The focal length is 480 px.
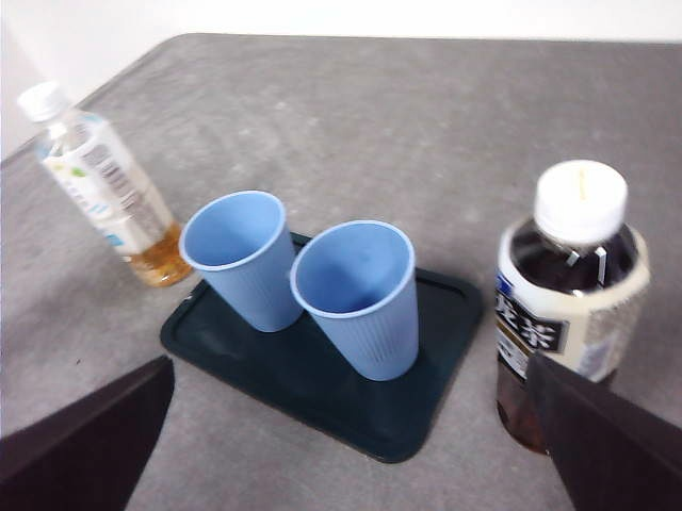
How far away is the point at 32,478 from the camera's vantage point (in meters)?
0.076

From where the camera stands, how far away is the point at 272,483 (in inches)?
13.53

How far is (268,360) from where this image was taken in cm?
40.7

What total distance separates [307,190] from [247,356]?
0.214m

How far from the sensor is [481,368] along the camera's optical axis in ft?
1.189

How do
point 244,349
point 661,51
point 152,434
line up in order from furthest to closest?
point 661,51 > point 244,349 > point 152,434

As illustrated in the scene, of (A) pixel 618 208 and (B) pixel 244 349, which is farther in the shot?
(B) pixel 244 349

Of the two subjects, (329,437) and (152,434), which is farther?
(329,437)

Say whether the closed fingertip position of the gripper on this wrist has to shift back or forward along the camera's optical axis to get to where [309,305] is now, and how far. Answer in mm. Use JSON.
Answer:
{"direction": "forward", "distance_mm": 175}

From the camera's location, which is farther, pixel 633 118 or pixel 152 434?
pixel 633 118

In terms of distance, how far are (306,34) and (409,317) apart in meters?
0.650

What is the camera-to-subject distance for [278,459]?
0.354 m

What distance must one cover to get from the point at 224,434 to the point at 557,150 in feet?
1.355

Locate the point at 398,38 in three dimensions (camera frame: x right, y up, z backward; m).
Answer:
(0.073, 0.327, -0.731)

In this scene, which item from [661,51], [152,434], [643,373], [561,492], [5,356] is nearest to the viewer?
[152,434]

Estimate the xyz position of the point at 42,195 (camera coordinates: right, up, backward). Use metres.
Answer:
(-0.433, 0.083, -0.680)

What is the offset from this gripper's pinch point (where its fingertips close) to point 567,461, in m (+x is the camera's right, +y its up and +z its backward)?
(0.045, -0.015, 0.021)

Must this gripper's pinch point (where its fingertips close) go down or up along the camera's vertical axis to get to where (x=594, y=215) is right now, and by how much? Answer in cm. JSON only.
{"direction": "up", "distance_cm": 4.4}

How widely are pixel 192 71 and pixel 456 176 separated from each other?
55.4 cm

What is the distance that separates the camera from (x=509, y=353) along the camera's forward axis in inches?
10.15

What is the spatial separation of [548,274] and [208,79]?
2.417 ft

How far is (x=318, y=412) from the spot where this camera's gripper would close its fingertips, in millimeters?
260

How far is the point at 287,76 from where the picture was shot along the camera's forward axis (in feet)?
2.420

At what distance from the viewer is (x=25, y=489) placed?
7.4 cm

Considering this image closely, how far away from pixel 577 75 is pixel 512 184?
198mm

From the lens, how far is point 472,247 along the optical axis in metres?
0.439

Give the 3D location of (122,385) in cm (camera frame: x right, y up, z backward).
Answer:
(-4.9, -2.8, -10.3)
